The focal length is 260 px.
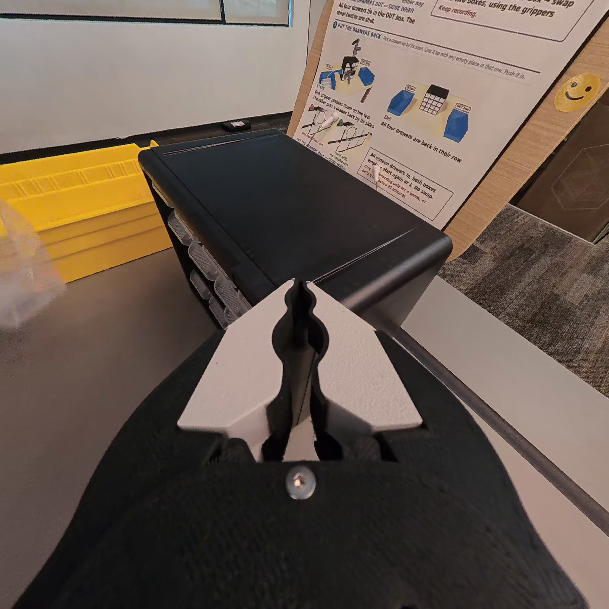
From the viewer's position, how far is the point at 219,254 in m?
0.177

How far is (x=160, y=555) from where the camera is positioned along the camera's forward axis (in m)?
0.041

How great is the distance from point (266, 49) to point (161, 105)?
1.193m

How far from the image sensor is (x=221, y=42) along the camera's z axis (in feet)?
7.515

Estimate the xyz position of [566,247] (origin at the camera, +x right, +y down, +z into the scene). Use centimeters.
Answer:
(188.7, -40.7, 183.9)

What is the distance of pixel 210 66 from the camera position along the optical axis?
7.713ft

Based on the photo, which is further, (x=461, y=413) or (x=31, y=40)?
(x=31, y=40)

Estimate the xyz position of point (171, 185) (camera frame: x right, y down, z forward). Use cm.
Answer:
(-11.3, -10.1, 21.7)

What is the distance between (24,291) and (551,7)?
0.591m

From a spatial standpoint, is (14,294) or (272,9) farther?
(272,9)

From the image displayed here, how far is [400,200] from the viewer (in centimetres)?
31.4

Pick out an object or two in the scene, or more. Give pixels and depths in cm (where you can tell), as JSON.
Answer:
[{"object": "cabinet", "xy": [296, 211], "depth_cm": 20.7}, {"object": "tan wooden board", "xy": [507, 157], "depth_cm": 24.0}, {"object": "long yellow plastic bin", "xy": [85, 211]}, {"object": "grey table", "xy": [108, 346], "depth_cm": 34.8}]

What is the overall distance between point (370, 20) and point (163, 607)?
465mm

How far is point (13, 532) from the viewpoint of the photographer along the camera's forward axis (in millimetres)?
232

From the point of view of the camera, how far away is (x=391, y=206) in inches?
8.81

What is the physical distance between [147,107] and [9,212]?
8.954 feet

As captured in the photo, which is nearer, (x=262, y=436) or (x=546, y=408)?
(x=262, y=436)

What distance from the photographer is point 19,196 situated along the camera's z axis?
1.475ft
